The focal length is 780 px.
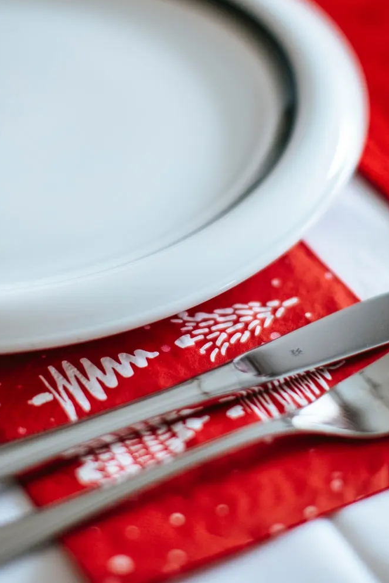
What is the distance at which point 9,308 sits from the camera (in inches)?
13.1

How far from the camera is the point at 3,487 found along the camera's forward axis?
327 millimetres

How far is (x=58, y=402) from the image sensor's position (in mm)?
358

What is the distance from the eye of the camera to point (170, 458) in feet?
1.06

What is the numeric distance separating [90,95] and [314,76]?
14cm

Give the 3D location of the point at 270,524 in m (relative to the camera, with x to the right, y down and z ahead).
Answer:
(0.03, 0.09, 0.32)

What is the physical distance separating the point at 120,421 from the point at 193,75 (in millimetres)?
251

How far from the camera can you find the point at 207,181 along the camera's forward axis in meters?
0.42

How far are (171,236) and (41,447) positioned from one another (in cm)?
12

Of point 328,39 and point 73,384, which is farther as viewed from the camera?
point 328,39

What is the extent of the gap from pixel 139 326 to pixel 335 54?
219mm

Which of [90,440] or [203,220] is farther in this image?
[203,220]

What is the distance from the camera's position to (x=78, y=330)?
0.33m

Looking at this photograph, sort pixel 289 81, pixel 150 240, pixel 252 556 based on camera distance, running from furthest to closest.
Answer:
pixel 289 81 > pixel 150 240 > pixel 252 556

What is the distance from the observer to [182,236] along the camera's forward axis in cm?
38

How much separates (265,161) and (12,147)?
0.48ft

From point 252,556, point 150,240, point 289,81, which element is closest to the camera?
point 252,556

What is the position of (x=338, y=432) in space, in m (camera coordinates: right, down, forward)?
(0.06, 0.06, 0.33)

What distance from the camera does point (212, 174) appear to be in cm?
42

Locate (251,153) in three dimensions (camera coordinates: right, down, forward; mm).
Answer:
(31, -76, 427)

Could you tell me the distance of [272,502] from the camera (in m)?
0.32

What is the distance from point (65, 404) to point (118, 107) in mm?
193

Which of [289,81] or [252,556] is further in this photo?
[289,81]
